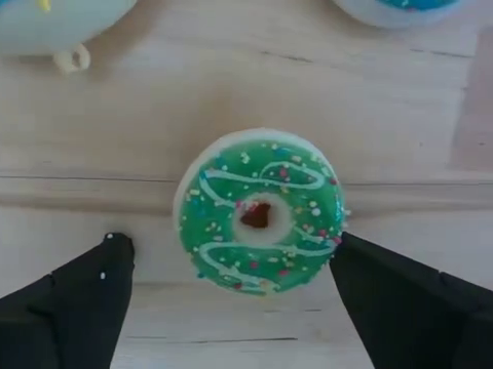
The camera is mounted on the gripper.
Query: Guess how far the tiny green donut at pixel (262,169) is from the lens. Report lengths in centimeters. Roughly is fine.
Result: 9 centimeters from the camera.
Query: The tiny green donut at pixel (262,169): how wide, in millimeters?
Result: It measures about 46 millimeters.
